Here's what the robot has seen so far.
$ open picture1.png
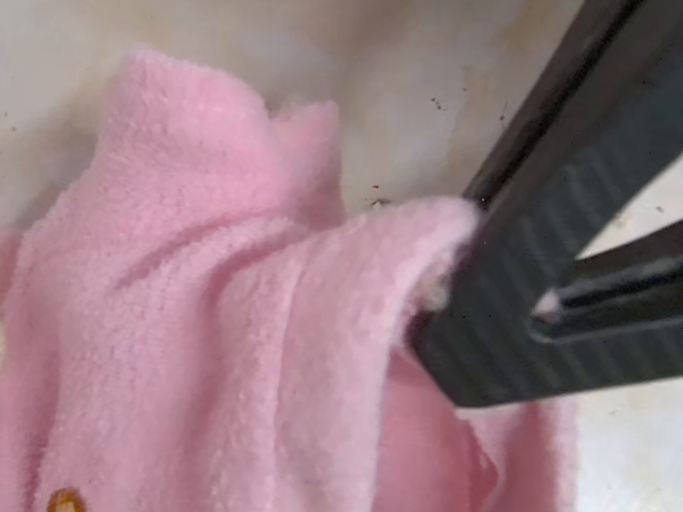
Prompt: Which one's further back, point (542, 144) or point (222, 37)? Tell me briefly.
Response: point (222, 37)

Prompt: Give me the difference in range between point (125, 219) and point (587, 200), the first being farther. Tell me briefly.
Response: About 0.032 m further away.

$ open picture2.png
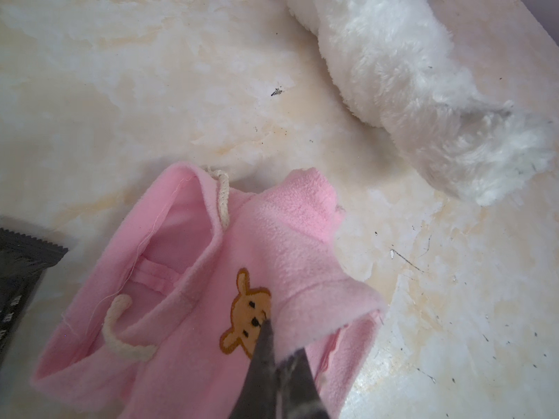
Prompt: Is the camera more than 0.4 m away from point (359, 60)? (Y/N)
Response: N.

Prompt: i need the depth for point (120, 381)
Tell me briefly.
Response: Approximately 0.130 m.

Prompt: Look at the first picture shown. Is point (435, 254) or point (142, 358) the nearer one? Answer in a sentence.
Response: Point (435, 254) is closer.

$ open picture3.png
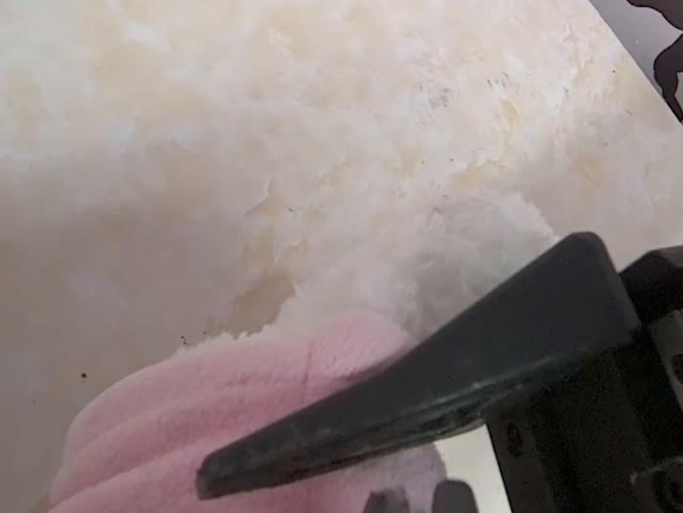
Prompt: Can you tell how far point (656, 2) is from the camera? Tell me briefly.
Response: 0.610 m or so.

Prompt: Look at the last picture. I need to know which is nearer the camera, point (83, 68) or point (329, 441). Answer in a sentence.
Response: The nearer one is point (329, 441).

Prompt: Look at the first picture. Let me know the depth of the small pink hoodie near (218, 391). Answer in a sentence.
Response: It's roughly 0.099 m from the lens.

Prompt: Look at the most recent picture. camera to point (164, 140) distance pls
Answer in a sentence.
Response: That's 0.338 m.

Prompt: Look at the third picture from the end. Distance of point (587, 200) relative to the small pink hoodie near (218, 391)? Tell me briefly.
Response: Best guess: 0.056 m.

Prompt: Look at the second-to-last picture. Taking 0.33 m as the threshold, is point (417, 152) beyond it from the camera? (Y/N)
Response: N.

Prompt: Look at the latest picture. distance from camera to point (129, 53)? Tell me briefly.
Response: Roughly 0.347 m.

